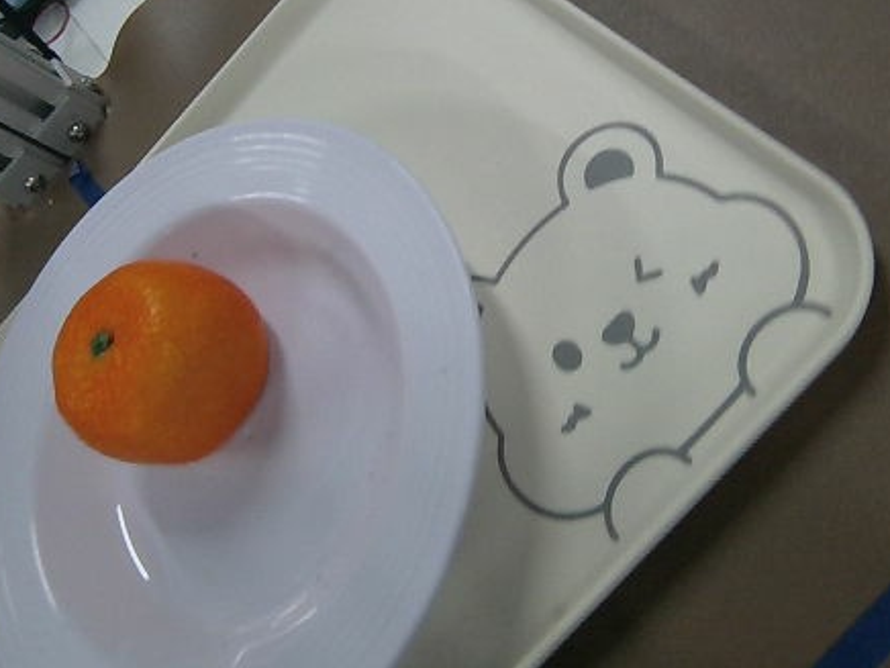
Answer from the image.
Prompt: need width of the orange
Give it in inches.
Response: 2.8 inches

